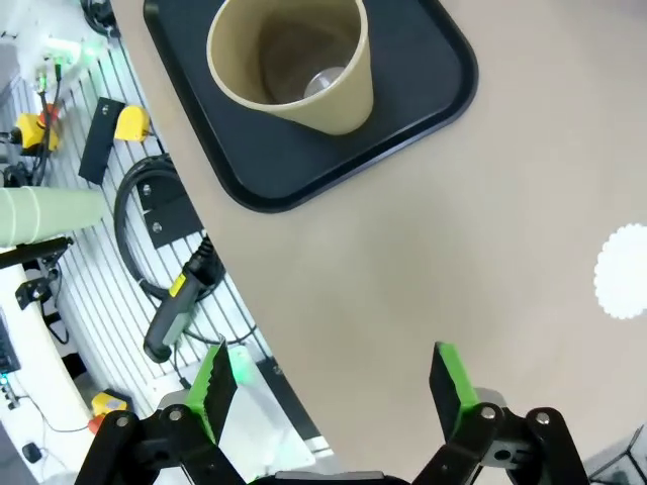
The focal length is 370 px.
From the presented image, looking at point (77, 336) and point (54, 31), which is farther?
point (77, 336)

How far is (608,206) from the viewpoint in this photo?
276mm

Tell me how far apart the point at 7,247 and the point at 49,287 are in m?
0.308

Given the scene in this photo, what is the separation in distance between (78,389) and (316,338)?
2.079ft

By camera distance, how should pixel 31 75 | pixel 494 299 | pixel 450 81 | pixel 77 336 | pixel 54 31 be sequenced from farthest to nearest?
pixel 77 336
pixel 31 75
pixel 54 31
pixel 494 299
pixel 450 81

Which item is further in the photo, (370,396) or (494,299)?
(370,396)

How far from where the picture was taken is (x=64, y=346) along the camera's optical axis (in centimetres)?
63.1

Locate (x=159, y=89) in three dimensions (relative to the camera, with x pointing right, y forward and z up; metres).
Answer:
(-0.183, 0.348, 0.178)

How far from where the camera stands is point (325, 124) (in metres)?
0.244

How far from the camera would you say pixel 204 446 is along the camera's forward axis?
0.252 feet

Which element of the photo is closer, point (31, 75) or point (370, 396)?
point (370, 396)

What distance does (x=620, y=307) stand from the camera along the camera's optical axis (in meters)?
0.287

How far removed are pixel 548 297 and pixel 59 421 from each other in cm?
94.8

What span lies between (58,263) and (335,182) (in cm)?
64.0

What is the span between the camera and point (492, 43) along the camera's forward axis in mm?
275

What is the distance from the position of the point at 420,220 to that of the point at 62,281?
70.8cm

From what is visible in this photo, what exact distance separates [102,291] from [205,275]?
0.265 meters

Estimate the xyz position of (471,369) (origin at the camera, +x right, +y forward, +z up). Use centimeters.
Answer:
(14.4, 33.1, -11.7)

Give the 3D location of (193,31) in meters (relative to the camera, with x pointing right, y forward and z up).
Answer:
(-0.143, 0.329, 0.237)

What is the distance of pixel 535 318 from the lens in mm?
310

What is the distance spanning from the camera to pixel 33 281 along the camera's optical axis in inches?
23.08

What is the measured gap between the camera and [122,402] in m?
0.610

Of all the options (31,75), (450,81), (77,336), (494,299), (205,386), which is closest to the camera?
(205,386)
